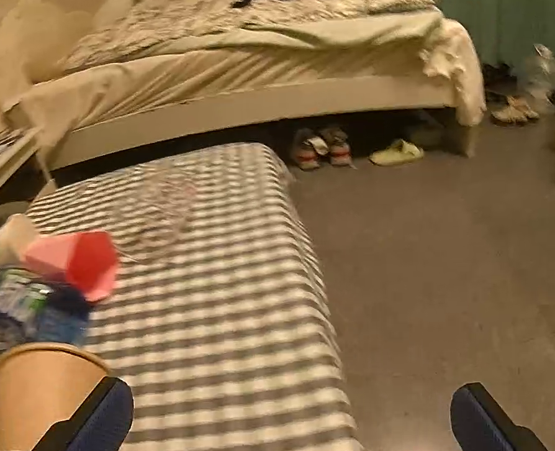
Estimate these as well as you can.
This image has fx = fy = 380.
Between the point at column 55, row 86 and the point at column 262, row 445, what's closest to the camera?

point at column 262, row 445

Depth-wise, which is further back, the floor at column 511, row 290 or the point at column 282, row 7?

point at column 282, row 7

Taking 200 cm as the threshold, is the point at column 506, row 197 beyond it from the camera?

no

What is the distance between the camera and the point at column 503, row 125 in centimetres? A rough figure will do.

189

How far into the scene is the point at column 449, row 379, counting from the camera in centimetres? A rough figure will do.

74

